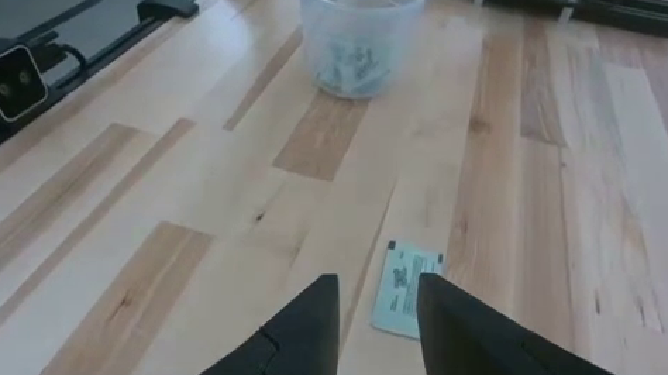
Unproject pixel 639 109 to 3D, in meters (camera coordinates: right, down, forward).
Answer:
(0.293, -0.075, 0.439)

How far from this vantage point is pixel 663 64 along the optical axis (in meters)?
0.514

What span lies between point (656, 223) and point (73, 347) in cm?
38.0

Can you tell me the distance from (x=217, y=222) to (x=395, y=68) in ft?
0.691

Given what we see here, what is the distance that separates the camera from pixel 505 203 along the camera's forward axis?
1.070ft

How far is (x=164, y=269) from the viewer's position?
0.261 meters

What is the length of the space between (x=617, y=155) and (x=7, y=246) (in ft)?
1.468

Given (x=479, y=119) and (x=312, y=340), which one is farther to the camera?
(x=479, y=119)

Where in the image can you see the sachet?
[407,288]

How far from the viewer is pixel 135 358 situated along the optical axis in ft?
0.727

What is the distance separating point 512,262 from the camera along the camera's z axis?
0.941ft

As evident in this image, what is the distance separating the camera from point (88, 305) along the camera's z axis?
24.1cm

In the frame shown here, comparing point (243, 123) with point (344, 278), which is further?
point (243, 123)

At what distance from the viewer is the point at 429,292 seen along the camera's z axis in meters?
0.097

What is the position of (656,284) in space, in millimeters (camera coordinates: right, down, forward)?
(205, 61, 284)

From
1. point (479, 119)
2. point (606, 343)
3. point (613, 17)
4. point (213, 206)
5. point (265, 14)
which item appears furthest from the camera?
point (613, 17)

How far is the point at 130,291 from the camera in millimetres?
249

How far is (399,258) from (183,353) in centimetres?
13.4
